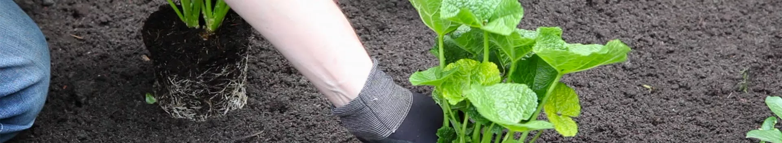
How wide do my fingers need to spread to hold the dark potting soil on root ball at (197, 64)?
12 cm
